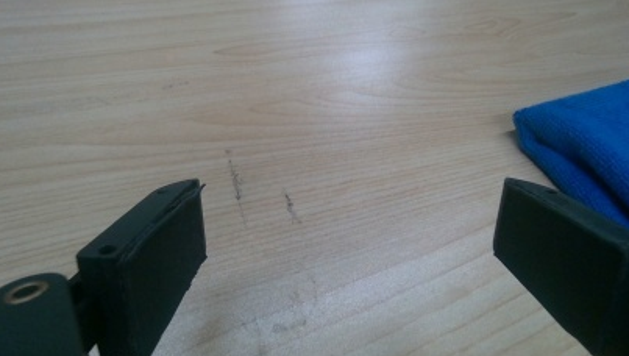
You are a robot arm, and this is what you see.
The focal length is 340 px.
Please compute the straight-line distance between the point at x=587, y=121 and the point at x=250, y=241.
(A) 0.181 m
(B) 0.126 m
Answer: A
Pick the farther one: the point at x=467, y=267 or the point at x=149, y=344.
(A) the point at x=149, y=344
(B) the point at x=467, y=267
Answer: B
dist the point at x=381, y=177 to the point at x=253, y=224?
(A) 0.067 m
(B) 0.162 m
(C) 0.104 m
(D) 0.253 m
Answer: A
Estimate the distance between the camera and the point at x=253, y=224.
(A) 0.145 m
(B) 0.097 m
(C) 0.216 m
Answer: A
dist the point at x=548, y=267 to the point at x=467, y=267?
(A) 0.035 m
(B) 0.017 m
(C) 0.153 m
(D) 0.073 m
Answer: D
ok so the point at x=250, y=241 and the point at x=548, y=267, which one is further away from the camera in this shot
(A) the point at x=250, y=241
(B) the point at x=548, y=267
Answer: A
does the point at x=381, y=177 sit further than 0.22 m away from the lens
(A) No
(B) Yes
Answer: A
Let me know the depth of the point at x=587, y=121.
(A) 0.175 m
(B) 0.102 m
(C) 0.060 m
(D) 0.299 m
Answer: A
